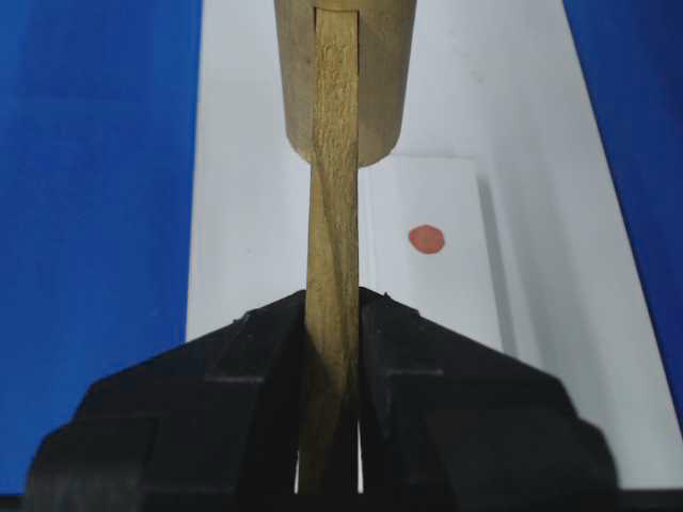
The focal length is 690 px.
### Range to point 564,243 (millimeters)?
approximately 359 mm

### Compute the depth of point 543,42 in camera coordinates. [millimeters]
approximately 428 mm

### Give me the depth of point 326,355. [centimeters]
approximately 12.2 cm

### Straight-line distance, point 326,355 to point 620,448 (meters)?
approximately 0.235 m

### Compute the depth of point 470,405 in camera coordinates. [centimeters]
approximately 7.7 cm

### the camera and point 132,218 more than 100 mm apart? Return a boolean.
true

